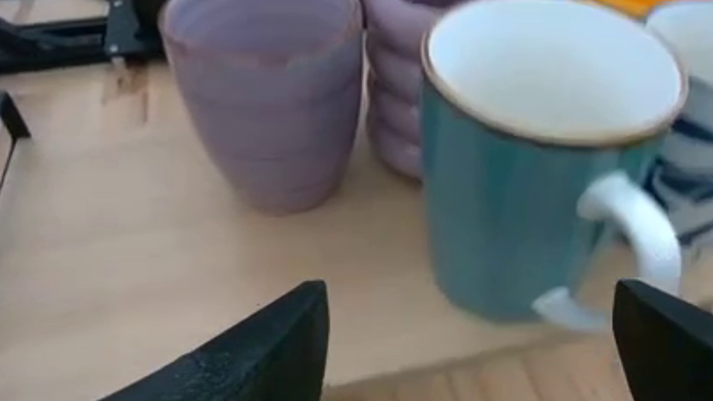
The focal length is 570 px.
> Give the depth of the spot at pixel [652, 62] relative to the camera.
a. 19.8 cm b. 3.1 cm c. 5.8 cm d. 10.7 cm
a. 19.8 cm
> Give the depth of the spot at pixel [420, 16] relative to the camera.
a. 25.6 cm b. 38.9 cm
a. 25.6 cm
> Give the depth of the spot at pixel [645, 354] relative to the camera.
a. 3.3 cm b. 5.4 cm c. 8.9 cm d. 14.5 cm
c. 8.9 cm
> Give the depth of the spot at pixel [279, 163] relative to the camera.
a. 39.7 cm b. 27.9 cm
b. 27.9 cm
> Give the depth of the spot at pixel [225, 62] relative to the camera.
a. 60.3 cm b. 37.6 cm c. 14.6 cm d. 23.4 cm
d. 23.4 cm
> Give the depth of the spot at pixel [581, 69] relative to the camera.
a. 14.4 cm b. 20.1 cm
b. 20.1 cm
